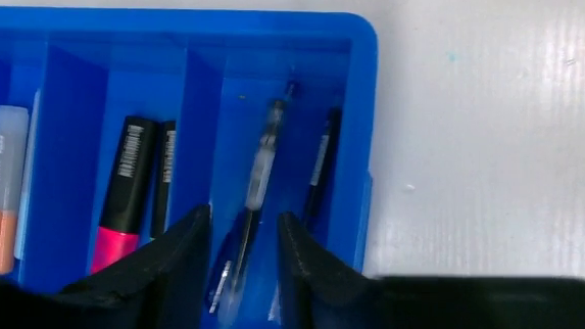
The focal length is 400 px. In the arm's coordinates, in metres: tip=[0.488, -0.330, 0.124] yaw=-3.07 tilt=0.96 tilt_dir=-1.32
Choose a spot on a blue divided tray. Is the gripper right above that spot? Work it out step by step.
Blue divided tray: pixel (207, 69)
Going straight down, the gripper lands at: (290, 209)
Error right in the picture ≈ -0.041 m
Error up in the picture ≈ 0.079 m
Picture right, in the arm's axes = (cos(yaw), sin(yaw)) = (cos(-3.07), sin(-3.07)) = (-0.997, -0.072)
Picture up, in the arm's axes = (-sin(yaw), cos(yaw)) = (0.072, -0.997)
Move = error right × picture right + error up × picture up = -0.041 × (-0.997, -0.072) + 0.079 × (0.072, -0.997) = (0.047, -0.076) m
New position = tip + move = (0.488, -0.330) + (0.047, -0.076) = (0.535, -0.406) m
Distance to move = √(0.047² + (-0.076)²) = 0.089 m
Lined up (within 0.02 m)? 0.089 ≥ 0.02, so no
